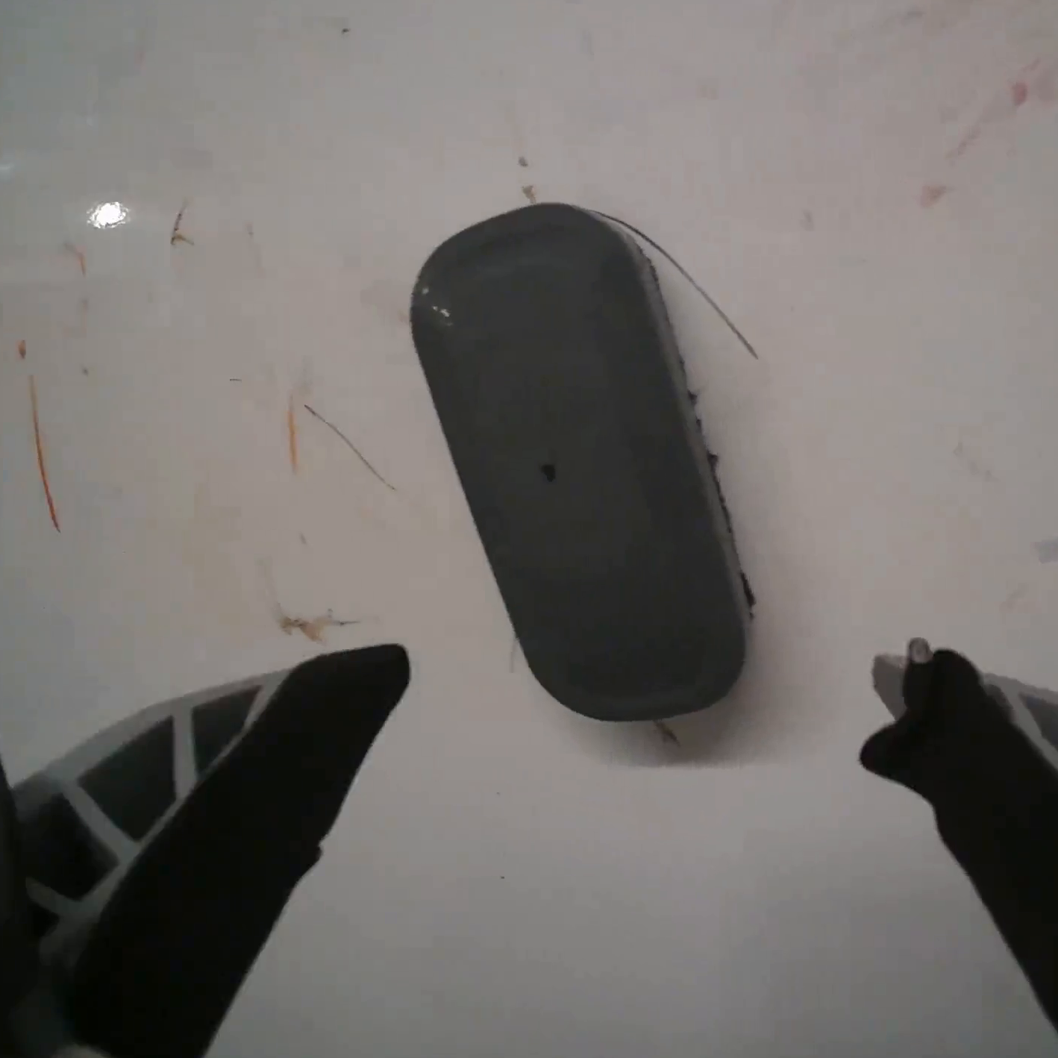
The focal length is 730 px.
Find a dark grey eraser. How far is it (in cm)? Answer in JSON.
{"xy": [538, 320], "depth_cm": 15.9}
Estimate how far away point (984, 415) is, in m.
0.16
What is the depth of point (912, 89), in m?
0.15
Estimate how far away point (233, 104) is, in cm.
19.1
